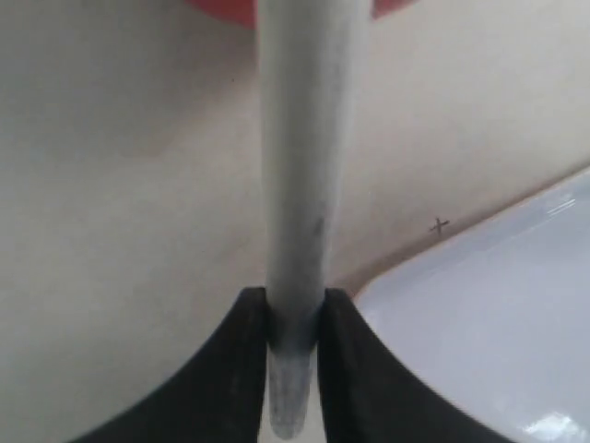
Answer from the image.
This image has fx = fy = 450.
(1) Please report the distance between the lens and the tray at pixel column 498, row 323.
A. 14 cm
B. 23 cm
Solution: B
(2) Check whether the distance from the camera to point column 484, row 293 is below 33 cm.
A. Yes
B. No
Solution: A
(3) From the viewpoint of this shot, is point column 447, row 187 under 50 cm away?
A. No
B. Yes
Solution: B
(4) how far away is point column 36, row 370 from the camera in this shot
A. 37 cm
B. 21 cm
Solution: B
